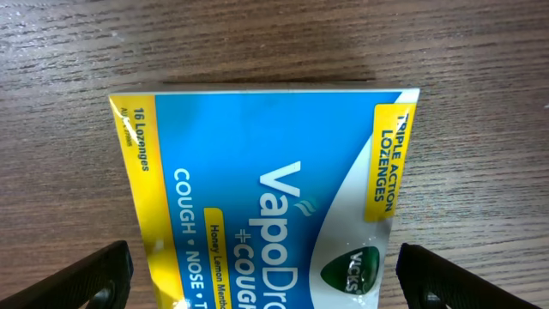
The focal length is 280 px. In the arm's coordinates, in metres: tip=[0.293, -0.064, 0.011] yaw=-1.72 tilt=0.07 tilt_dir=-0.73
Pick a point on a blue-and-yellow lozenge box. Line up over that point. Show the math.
Blue-and-yellow lozenge box: pixel (267, 215)
Where the gripper would land: (271, 255)
Error right in the image ≈ -0.001 m
Error up in the image ≈ 0.022 m
Image right, in the arm's axes = (cos(yaw), sin(yaw)) = (cos(-1.72), sin(-1.72)) = (-0.149, -0.989)
Image up, in the arm's axes = (-sin(yaw), cos(yaw)) = (0.989, -0.149)
Move = error right × image right + error up × image up = -0.001 × (-0.149, -0.989) + 0.022 × (0.989, -0.149) = (0.022, -0.002) m
Goal = tip + move = (0.293, -0.064) + (0.022, -0.002) = (0.315, -0.066) m
Distance to move = √(0.022² + (-0.002)²) = 0.022 m
Lined up already (within 0.02 m)? 0.022 ≥ 0.02, so no
